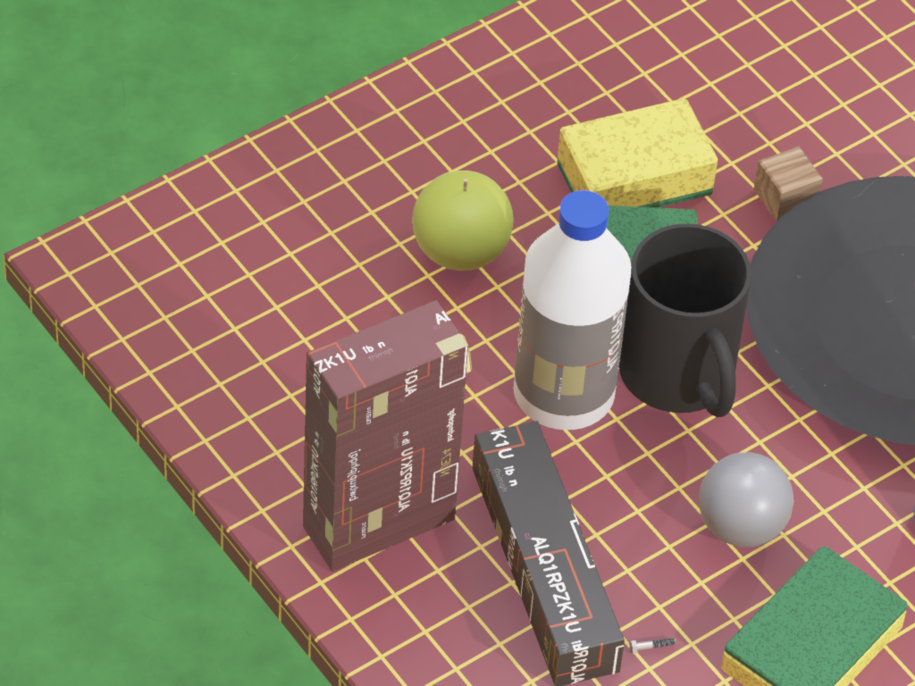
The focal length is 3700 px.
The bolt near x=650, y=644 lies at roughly 2.29 m from the camera.
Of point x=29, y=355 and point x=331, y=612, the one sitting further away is point x=29, y=355.
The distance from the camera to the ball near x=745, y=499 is 2.30 m.
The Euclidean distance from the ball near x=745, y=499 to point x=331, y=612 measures 0.27 m.
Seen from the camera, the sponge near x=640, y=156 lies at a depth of 2.49 m.
